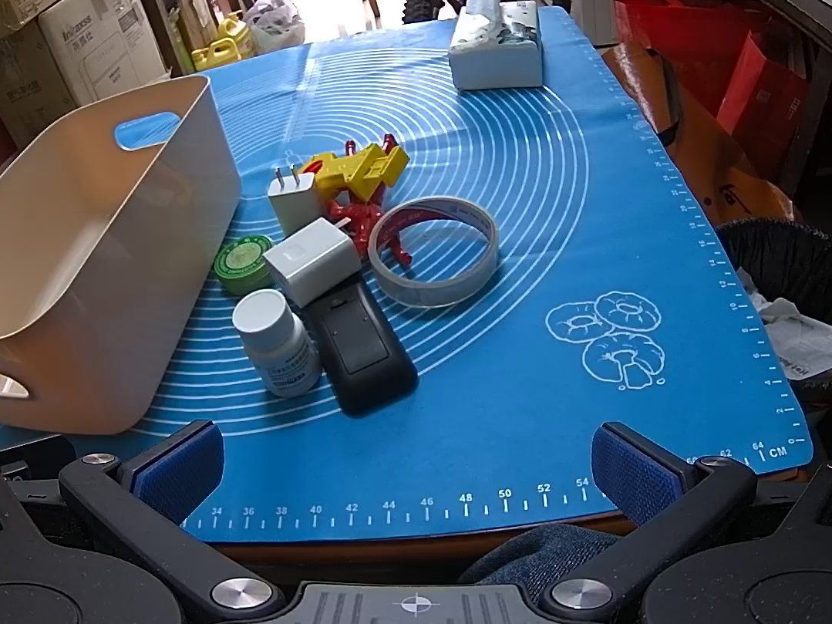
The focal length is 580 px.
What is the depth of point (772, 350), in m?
0.30
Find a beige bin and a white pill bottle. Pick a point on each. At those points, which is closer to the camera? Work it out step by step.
Beige bin: pixel (52, 307), depth ≈ 25.6 cm
White pill bottle: pixel (274, 338), depth ≈ 30.6 cm
Compare the depths: 25.6 < 30.6
Answer: beige bin
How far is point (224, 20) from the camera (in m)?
1.75
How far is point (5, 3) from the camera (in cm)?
77.2
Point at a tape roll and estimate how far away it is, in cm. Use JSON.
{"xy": [455, 290], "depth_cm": 35.8}
